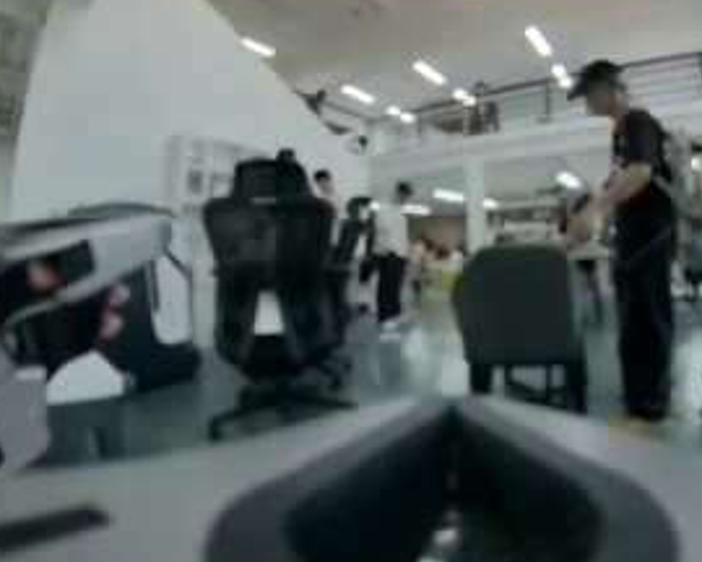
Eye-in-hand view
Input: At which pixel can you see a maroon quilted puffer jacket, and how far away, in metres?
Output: The camera can't see the maroon quilted puffer jacket from here.
Input: Depth of the surface at (560, 40) from the viewer, in metres?
Output: ~4.9 m.
Input: At which pixel can you see a person, and how far away, in metres?
Output: (638, 238), 1.3 m
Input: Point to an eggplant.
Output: There isn't an eggplant in this view.
Input: In terms of distance to the camera, which is greater: the surface at (292, 22) or the surface at (183, 157)?
Output: The surface at (292, 22).
